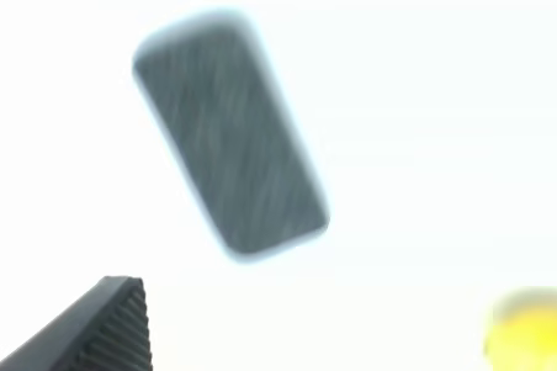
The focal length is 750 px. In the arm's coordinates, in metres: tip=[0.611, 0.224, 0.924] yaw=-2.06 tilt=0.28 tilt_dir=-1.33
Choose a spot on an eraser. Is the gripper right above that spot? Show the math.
Eraser: pixel (231, 133)
Where the gripper would land: (252, 87)
Gap right in the image ≈ -0.009 m
Gap up in the image ≈ -0.019 m
Image right, in the arm's axes = (cos(yaw), sin(yaw)) = (cos(-2.06), sin(-2.06)) = (-0.470, -0.883)
Image up, in the arm's axes = (-sin(yaw), cos(yaw)) = (0.883, -0.470)
Move = gap right · image right + gap up · image up = -0.009 · (-0.470, -0.883) + (-0.019) · (0.883, -0.470) = (-0.013, 0.017) m
Goal = tip + move = (0.611, 0.224) + (-0.013, 0.017) = (0.598, 0.241) m
Distance to move = √((-0.013)² + 0.017²) = 0.021 m
Lined up (within 0.02 m)? 0.021 ≥ 0.02, so no
